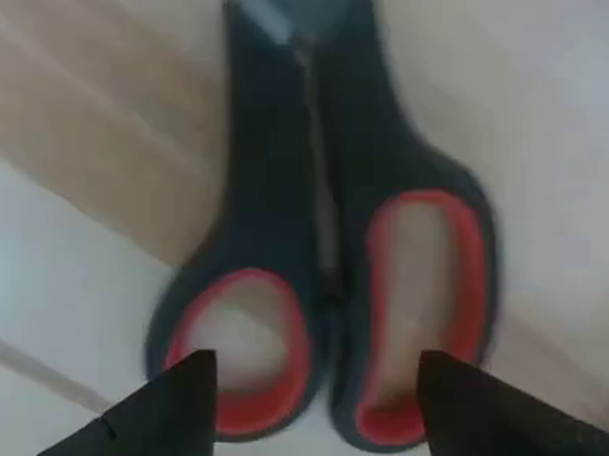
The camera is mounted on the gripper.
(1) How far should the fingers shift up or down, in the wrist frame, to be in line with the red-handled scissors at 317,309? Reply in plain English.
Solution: 0.8 cm up relative to the gripper axis.
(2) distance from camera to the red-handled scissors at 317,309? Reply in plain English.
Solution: Maybe 11.8 cm.
